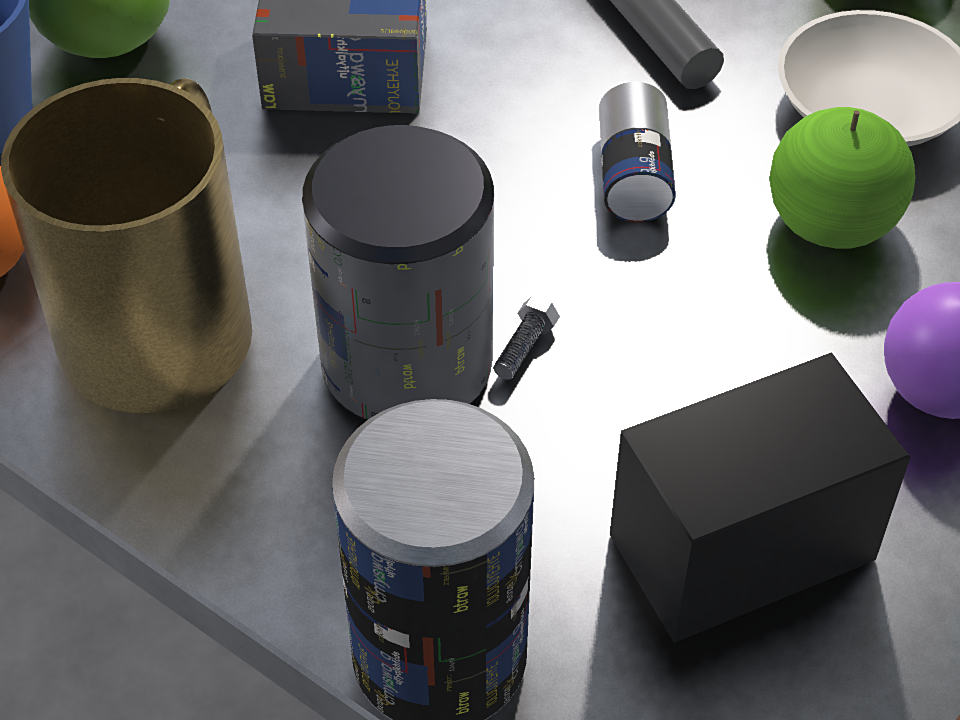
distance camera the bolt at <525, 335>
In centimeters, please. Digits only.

73.1

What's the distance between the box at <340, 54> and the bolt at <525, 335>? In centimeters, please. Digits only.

17.7

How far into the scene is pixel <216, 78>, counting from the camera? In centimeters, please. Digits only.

85.2

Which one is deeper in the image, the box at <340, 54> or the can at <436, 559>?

box

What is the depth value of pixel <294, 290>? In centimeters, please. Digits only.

76.3

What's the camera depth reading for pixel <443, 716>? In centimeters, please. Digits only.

61.2

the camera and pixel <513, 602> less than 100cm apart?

Yes.

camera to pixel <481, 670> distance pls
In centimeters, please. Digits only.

59.3

